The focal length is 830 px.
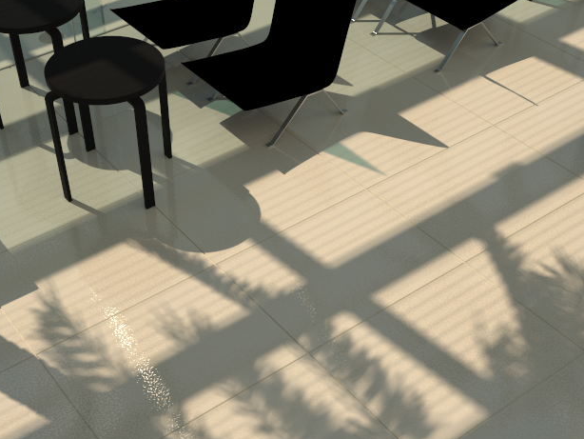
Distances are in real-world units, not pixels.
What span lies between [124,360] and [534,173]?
9.39 feet

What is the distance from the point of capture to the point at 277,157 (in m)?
5.47

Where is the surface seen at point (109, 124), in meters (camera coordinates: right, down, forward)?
(-1.24, -0.64, 5.70)

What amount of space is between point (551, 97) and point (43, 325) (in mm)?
3844

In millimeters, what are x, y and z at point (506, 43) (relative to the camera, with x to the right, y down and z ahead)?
(1598, -1298, 6650)

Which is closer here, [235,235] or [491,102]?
[235,235]

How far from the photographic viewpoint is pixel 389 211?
16.7 ft

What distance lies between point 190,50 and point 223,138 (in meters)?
1.17

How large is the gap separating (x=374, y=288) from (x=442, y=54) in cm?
257

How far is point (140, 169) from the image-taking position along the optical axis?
210 inches

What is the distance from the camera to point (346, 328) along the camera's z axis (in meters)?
4.34

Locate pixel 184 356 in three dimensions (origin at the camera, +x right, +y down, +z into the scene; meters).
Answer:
(-0.55, 0.69, 4.14)

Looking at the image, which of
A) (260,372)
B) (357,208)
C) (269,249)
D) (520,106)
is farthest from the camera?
(520,106)

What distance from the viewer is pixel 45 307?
4.37m

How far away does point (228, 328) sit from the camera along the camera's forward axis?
4.31m

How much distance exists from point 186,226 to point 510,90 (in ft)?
8.62

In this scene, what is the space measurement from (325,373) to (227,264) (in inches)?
37.0

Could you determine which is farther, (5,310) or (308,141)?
(308,141)

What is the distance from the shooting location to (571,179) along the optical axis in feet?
17.7

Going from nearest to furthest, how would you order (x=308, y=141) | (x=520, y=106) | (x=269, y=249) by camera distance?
1. (x=269, y=249)
2. (x=308, y=141)
3. (x=520, y=106)

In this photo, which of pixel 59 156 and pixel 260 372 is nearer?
pixel 260 372

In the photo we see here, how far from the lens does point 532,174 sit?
5406 mm

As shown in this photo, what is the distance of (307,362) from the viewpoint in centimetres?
415
